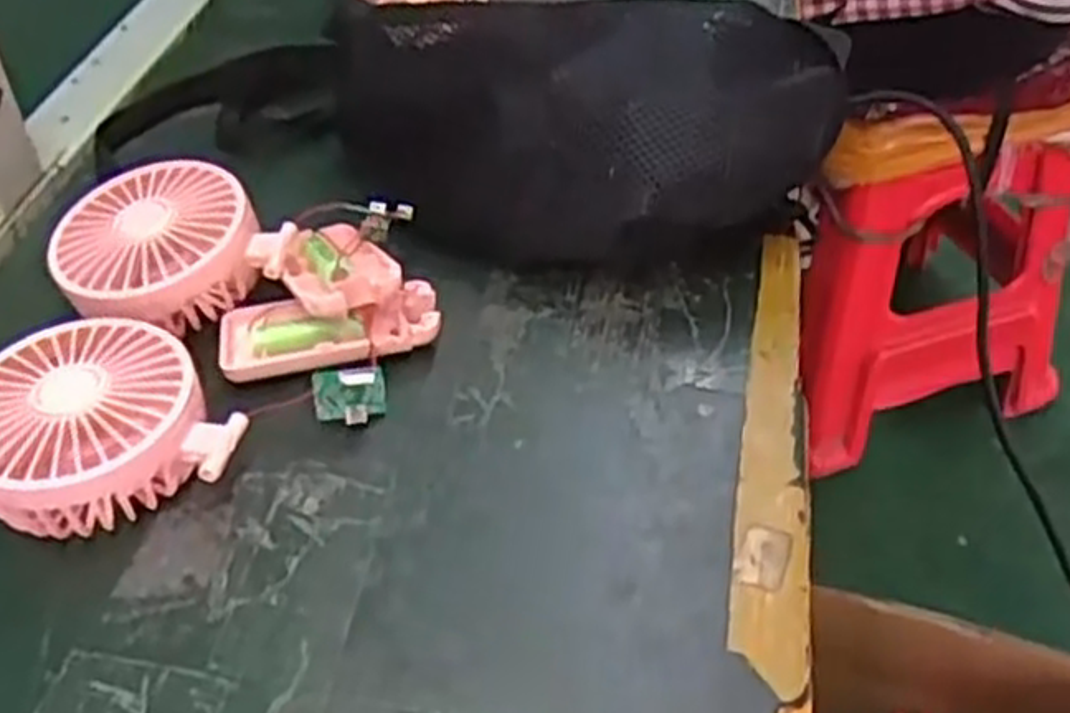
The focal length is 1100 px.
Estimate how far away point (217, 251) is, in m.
0.48
